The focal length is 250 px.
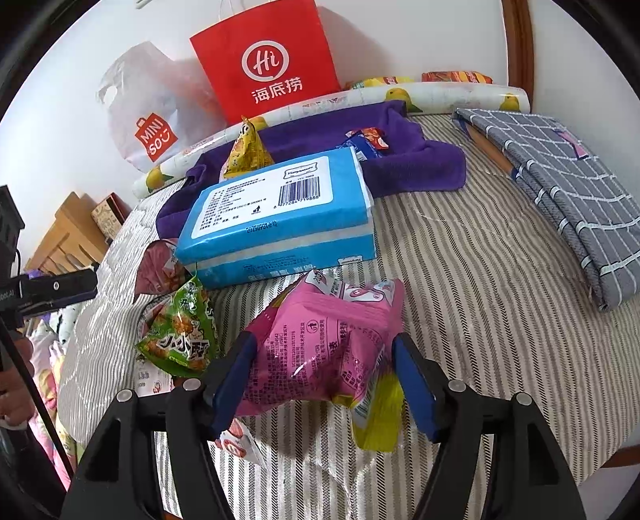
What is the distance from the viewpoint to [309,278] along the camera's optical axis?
0.413 ft

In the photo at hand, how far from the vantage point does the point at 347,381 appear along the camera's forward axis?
0.093 m

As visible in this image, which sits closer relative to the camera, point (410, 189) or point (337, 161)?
point (337, 161)

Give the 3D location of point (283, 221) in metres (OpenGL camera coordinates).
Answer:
(-0.024, 0.025, -0.158)

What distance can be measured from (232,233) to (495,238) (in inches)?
8.31

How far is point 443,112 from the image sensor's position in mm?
348

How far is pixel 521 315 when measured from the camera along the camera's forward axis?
0.126m

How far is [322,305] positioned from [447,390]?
6.4 cm

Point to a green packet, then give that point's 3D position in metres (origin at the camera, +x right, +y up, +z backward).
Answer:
[179,332], at (-0.097, -0.049, -0.146)

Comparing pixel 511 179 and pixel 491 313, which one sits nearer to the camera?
pixel 491 313

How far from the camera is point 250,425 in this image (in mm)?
130

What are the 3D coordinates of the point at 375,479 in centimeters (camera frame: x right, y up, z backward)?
(3.0, -12.1, -9.4)

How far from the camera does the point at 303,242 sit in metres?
0.172

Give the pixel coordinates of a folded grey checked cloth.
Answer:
[569, 188]

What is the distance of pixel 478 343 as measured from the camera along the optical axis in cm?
12.7

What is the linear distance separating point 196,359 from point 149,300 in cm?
14.9

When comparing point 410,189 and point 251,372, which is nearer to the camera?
point 251,372

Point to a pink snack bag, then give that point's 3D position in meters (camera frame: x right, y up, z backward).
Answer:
(324,340), at (0.002, -0.033, -0.097)

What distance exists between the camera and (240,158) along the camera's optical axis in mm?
281

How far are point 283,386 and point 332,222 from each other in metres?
0.103
